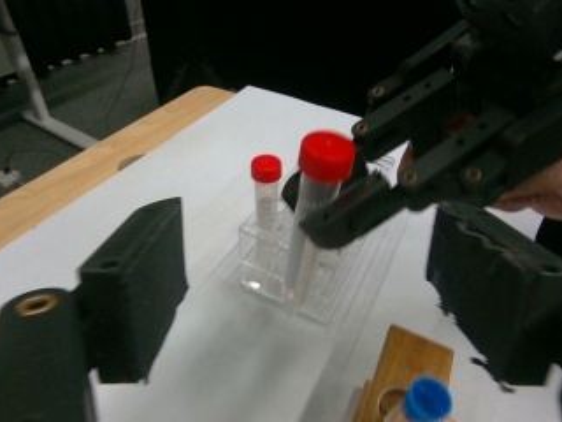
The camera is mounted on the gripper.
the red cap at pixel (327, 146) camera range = 14.6 cm
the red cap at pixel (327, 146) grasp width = 2.1 cm
